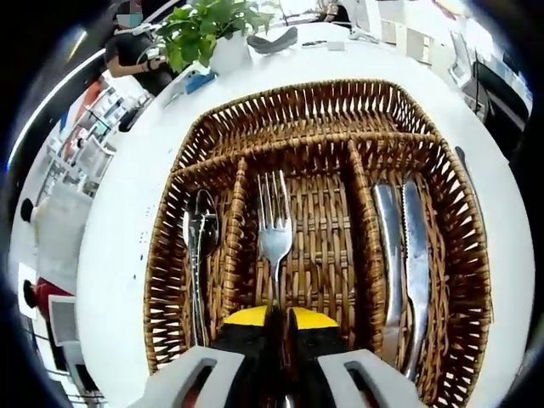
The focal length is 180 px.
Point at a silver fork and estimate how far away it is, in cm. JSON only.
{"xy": [274, 212], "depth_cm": 14.4}
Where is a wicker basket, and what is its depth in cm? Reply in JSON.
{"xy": [335, 144], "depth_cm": 11.8}
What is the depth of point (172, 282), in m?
0.138
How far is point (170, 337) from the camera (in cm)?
11.6
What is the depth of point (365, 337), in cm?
9.3
